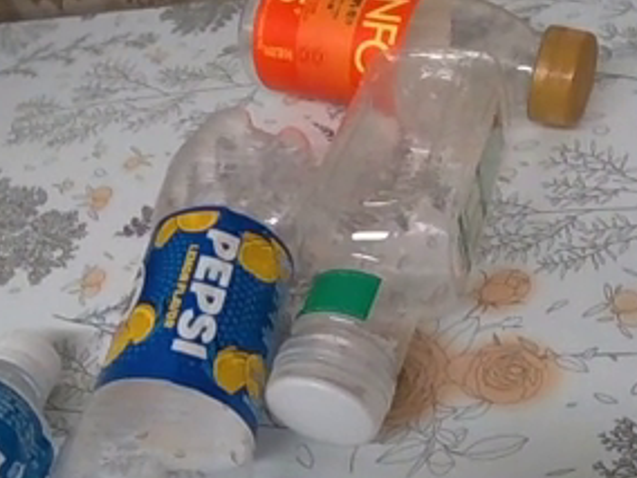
What's the straight distance from the surface at x=214, y=28 over to the surface at x=541, y=191? Measure in centimeters.

24.8 centimetres.

In this picture, how far from the camera is the surface at x=238, y=61? Measure in centimeters.

49.8 centimetres.

The surface at x=629, y=97 and the surface at x=214, y=28: which one is nearer to the camera?

The surface at x=629, y=97.

Of the surface at x=608, y=221 and the surface at x=485, y=463, which one is farther from the camera?

The surface at x=608, y=221.

What's the distance to the surface at x=613, y=348 from the camera position? Measure in centimeters.

30.8 centimetres.

Estimate depth: the surface at x=541, y=191. Measure in centimeters.

37.0 centimetres.

Tell me the distance between the surface at x=629, y=97 and the surface at x=613, y=348. Measure in centimeters.

13.9 centimetres.

